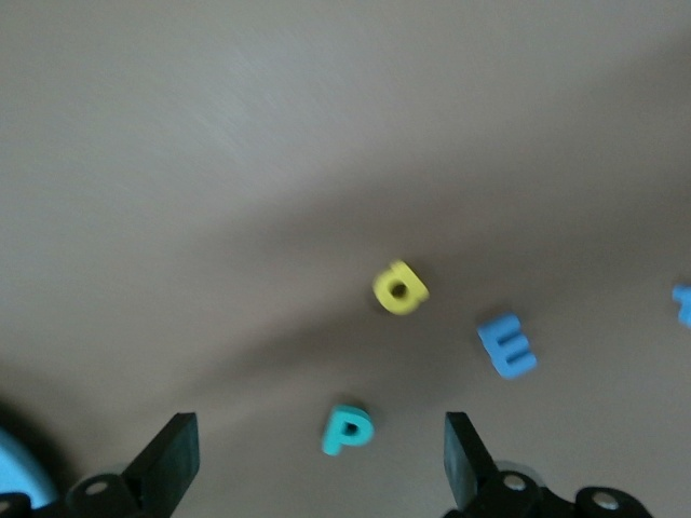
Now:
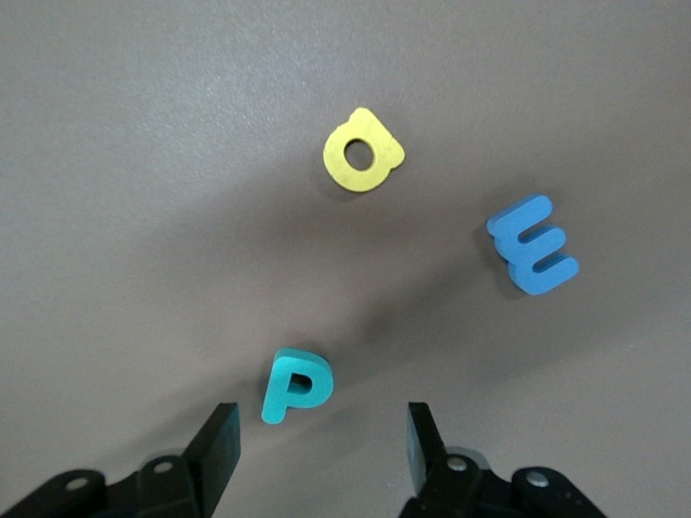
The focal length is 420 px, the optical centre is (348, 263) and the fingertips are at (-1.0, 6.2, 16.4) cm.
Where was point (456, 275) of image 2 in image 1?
[456, 361]
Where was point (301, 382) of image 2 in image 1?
[351, 428]
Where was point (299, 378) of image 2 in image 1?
[349, 425]
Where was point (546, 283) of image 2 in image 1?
[515, 371]
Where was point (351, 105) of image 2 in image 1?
[391, 256]
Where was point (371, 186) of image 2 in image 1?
[407, 312]
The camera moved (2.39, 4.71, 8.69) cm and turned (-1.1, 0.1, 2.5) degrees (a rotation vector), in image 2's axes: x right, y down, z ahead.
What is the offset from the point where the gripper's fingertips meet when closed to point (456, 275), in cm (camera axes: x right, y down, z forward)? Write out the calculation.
Match in image 1: (456, 361)
Lens distortion: small
With the camera's turn undone = (456, 361) rotated by (1.1, -0.1, -2.5) degrees = (459, 348)
Parallax in y = 348 − 275 = 73 px
Pixels from centre = 348 − 263 = 85 px
Depth = (focal length × move down − pixels from centre × move ahead) / parallax = (420 × 4.71 − 85 × 8.69) / 73 = (1978.2 − 738.65) / 73 = 1239.55 / 73 = 17.0 cm
Right of the camera = (x − centre x) × depth / focal length = (456 − 348) × 17.0 / 420 = 4.4 cm
Down from the camera = (y − centre y) × depth / focal length = (275 − 263) × 17.0 / 420 = 0.5 cm
Offset = (right, down, depth) − fingertips = (4.4, 0.5, 17.0) − (-1.0, 6.2, 16.4) = (5.4, -5.7, 0.6) cm
If I closed now, would that point be between the fingertips? no
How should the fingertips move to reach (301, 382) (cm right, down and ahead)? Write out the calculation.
Match in image 1: (351, 428)
Lens distortion: small
With the camera's turn undone = (351, 428) rotated by (1.1, -0.1, -2.5) degrees = (357, 418)
Parallax in x = 357 − 301 = 56 px
Pixels from centre = 357 − 348 = 9 px
Depth = (focal length × move right − pixels from centre × move ahead) / parallax = (420 × 2.39 − 9 × 8.69) / 56 = (1003.8 − 78.21) / 56 = 925.59 / 56 = 16.5 cm
Right of the camera = (x − centre x) × depth / focal length = (301 − 348) × 16.5 / 420 = -1.8 cm
Down from the camera = (y − centre y) × depth / focal length = (382 − 263) × 16.5 / 420 = 4.7 cm
Offset = (right, down, depth) − fingertips = (-1.8, 4.7, 16.5) − (-1.0, 6.2, 16.4) = (-0.8, -1.5, 0.1) cm
If I closed now, would that point be between the fingertips? maybe
